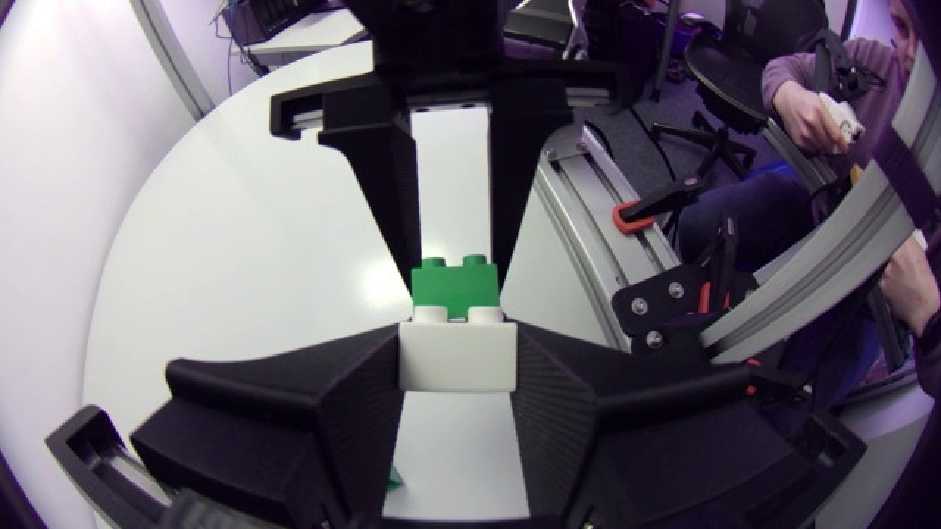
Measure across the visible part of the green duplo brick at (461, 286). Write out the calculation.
Actual size ~ 3.2 cm
Edges: (412, 290), (497, 284)
Size in pixels = sqrt((497 - 412)**2 + (290 - 284)**2) = 85 px
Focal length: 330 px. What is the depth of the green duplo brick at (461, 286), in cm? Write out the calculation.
Depth = focal length * actual size / size in pixels = 330 * 3.2 / 85 = 12.4 cm
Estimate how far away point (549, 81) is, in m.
0.112
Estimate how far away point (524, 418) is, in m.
0.076
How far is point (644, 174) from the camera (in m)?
1.246
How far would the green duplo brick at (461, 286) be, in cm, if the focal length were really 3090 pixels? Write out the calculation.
Depth = focal length * actual size / size in pixels = 3090 * 3.2 / 85 = 116.3 cm
